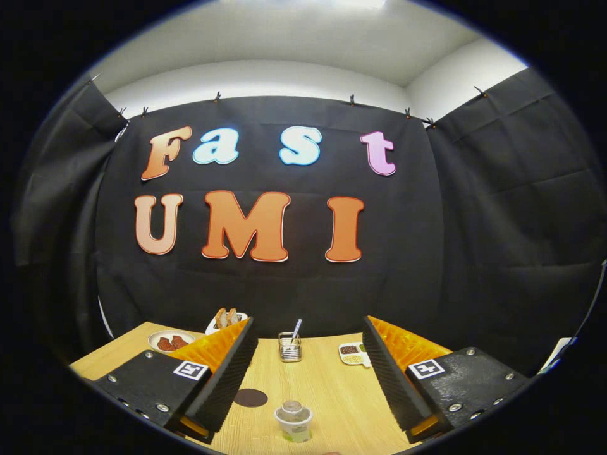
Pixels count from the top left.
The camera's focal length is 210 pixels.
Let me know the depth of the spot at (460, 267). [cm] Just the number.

74.8

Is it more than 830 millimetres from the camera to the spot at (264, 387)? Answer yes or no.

no

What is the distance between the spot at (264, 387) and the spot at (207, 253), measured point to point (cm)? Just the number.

61.4

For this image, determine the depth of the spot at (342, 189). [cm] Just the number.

84.0

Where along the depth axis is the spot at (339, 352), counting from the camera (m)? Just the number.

0.583

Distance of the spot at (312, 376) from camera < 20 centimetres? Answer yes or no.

no

